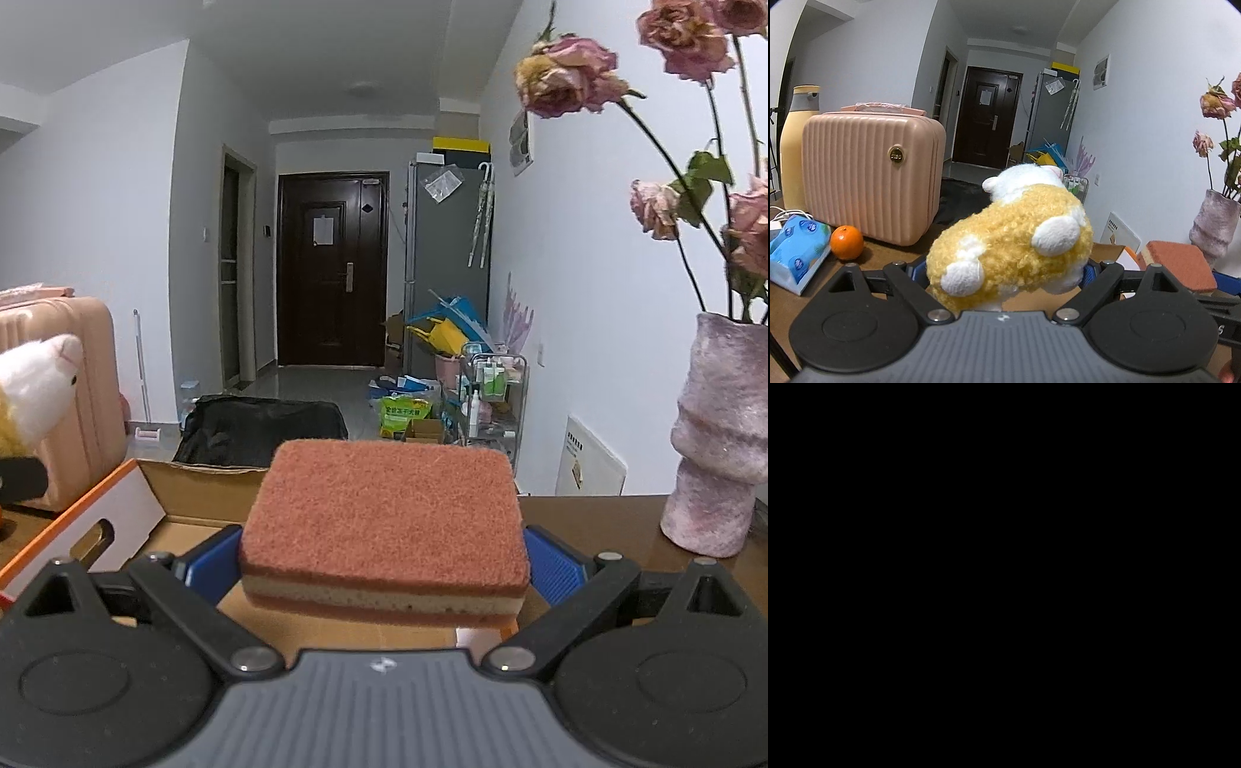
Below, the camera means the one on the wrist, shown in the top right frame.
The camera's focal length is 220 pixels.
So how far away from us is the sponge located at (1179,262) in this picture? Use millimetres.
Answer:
165 mm
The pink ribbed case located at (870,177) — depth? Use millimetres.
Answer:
320 mm
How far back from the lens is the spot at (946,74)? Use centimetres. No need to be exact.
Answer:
337 cm
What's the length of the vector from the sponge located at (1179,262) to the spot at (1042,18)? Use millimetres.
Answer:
3490 mm
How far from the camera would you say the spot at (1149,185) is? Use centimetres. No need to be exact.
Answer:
101 cm
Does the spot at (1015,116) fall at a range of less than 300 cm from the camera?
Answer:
no
